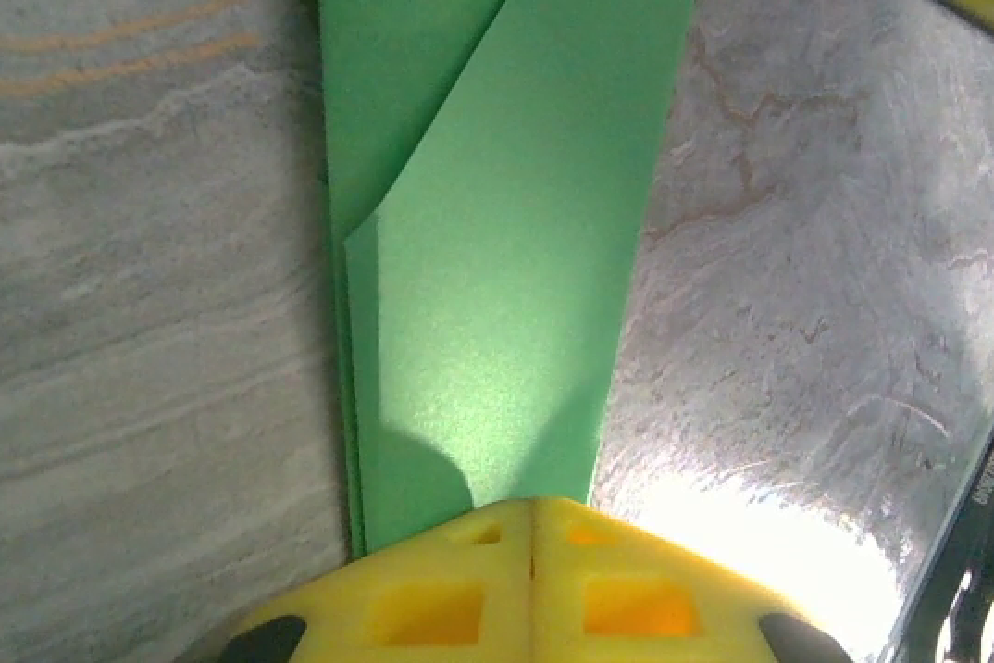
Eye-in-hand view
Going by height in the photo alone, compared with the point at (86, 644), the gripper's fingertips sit higher.
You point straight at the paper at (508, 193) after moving 0.002 metres to the left and 0.043 metres up.
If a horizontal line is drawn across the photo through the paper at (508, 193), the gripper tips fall below it.
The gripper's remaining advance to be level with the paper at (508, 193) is 0.011 metres.
